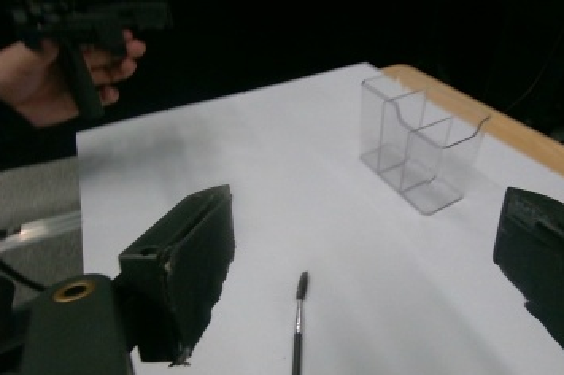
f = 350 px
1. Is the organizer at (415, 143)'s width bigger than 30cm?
No.
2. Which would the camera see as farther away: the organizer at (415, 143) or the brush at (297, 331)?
The organizer.
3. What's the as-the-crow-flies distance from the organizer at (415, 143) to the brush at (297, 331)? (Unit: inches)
7.8in.
